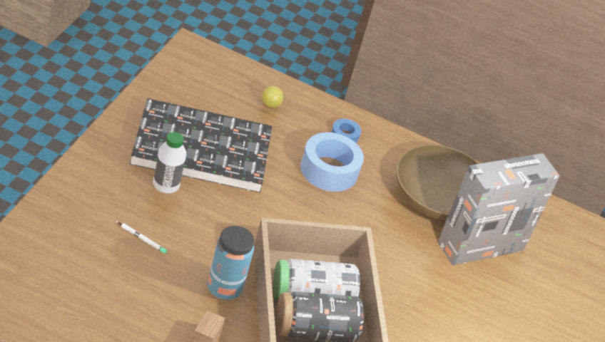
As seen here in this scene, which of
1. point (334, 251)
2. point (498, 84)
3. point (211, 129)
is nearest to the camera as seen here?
point (334, 251)

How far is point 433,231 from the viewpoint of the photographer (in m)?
2.489

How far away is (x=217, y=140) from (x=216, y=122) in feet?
0.172

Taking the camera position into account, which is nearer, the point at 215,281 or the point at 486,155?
the point at 215,281

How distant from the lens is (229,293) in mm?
2242

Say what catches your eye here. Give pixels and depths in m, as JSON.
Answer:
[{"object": "box", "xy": [497, 208], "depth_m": 2.357}, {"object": "book", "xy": [205, 144], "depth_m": 2.497}]

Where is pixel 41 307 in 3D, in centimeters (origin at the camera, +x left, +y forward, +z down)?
(43.0, 216.5, 22.5)

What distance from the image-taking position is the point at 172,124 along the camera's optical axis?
2.517 metres

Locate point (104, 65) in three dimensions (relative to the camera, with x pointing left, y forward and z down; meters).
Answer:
(0.580, 3.840, -0.310)

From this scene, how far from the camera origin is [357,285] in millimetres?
2254

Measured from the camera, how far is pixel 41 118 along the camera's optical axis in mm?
3623

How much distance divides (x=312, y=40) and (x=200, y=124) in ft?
5.409

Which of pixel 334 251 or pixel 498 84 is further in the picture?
pixel 498 84

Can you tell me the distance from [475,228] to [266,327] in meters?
0.455

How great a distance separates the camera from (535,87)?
135.52 inches

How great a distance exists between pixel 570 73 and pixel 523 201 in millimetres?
1085

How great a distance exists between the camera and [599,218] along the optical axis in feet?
8.580

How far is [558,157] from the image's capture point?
139.47 inches
